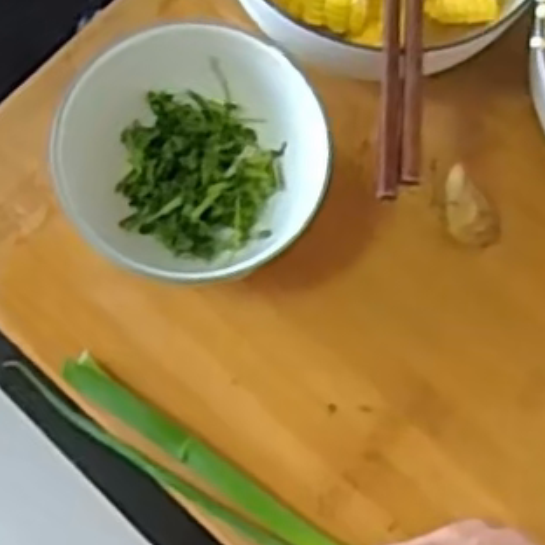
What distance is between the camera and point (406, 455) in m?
0.459

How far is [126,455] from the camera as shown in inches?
17.65

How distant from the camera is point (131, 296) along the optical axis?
1.549 feet

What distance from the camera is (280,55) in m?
0.445

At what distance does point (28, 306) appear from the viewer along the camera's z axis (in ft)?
1.523

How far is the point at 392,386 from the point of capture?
46.4 centimetres

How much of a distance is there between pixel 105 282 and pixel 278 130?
105 mm

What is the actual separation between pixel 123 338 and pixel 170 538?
0.295 feet

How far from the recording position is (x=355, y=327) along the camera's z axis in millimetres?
470

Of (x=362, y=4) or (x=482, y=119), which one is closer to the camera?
(x=362, y=4)

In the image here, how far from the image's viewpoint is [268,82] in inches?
17.81

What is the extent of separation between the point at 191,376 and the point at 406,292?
0.104m

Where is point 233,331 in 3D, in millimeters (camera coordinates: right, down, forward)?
(-18, 26, 470)

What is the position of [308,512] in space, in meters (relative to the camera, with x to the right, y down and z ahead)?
(0.015, 0.102, 0.446)

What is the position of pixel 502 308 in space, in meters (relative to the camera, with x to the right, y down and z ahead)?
(0.103, 0.016, 0.474)

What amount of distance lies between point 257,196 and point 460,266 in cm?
10.0

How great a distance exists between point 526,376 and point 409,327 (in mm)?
55

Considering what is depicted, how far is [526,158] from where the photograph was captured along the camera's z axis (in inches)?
19.48

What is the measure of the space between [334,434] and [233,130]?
0.468ft
